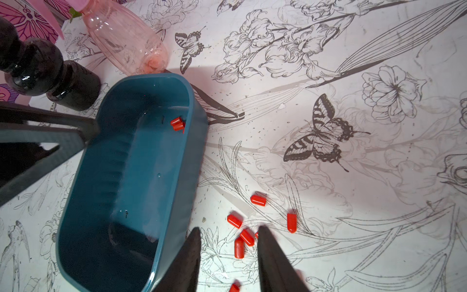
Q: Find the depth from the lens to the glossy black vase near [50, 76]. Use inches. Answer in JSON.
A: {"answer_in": 11.6}
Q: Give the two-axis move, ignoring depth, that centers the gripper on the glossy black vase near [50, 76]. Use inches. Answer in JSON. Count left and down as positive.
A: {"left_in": 12.7, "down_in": -2.2}
